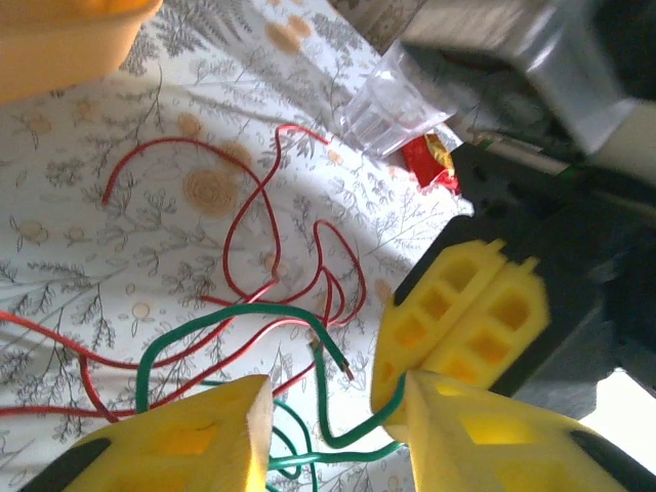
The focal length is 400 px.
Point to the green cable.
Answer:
(338,354)

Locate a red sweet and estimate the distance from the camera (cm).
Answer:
(429, 162), 42.1 cm

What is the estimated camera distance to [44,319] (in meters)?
0.19

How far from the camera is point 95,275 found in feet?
0.71

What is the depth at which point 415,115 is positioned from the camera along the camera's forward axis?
358 mm

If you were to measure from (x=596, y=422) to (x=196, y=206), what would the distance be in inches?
19.35

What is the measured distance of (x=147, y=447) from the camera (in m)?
0.06

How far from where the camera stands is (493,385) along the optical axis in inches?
3.94

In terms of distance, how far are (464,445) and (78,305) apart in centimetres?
20.9

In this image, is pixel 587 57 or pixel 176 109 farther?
pixel 176 109

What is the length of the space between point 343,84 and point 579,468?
43.5 centimetres

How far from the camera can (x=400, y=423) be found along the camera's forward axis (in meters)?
0.12

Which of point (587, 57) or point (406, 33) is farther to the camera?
point (406, 33)

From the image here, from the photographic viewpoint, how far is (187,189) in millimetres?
270

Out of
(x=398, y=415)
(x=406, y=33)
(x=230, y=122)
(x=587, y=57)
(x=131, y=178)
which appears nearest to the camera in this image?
(x=587, y=57)

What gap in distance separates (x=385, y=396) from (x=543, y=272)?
5.8cm

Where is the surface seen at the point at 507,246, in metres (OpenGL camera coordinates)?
(0.051, 0.000, -0.114)

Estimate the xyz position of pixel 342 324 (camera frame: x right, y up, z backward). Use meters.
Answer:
(0.008, -0.058, -0.297)

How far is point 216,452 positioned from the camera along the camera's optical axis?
2.41 inches

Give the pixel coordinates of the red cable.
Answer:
(237, 223)
